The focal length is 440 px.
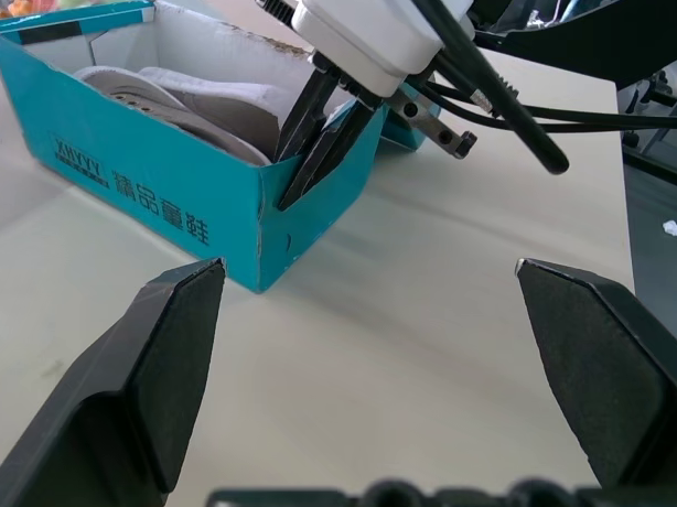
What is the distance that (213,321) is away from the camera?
9.5 centimetres

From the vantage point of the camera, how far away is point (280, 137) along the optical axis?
8.56 inches

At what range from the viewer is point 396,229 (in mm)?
320

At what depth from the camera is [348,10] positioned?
0.458 ft

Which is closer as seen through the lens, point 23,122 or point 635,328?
point 635,328

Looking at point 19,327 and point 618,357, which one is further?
point 19,327

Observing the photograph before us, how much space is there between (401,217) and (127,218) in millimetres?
195

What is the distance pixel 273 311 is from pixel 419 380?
0.293 feet

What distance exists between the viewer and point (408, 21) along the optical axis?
0.137 metres

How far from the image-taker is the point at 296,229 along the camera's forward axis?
0.853 feet

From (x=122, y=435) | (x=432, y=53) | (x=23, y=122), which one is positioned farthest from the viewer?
(x=23, y=122)

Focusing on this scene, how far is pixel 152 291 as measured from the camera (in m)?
0.076

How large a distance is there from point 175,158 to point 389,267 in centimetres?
14.8

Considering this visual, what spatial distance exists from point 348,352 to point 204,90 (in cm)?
20.1

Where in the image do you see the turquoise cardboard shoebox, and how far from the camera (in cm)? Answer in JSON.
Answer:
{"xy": [151, 197], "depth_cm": 25.9}

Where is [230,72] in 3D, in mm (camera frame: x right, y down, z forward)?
(-85, -143, 340)

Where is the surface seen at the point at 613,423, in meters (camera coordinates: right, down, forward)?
(0.044, 0.027, 0.069)

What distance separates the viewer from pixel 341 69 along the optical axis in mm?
174
